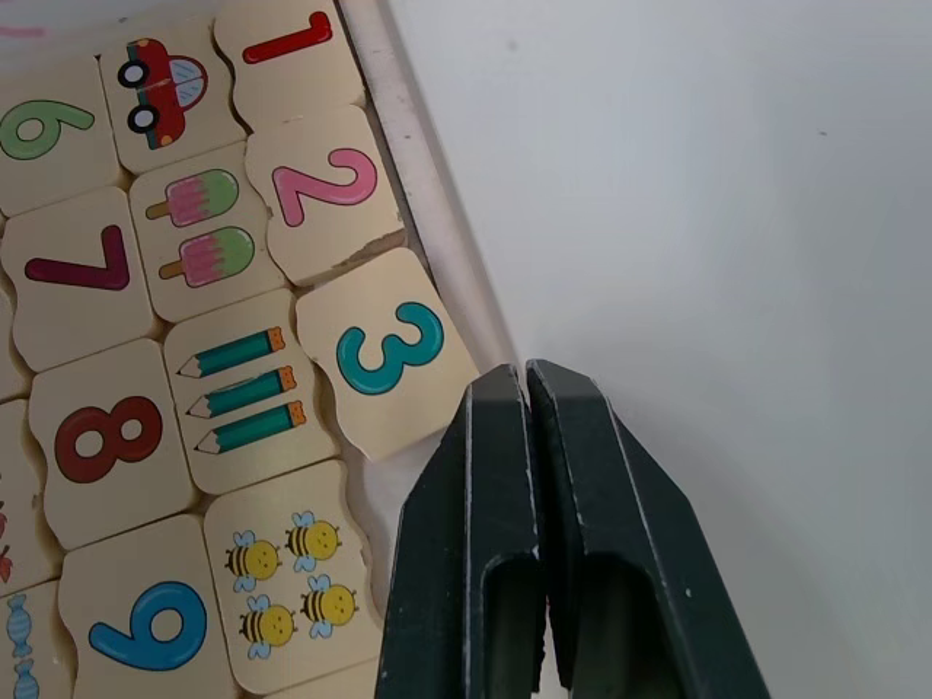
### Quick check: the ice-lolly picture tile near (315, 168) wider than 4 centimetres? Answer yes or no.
no

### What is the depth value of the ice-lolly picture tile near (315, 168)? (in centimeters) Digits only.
11.9

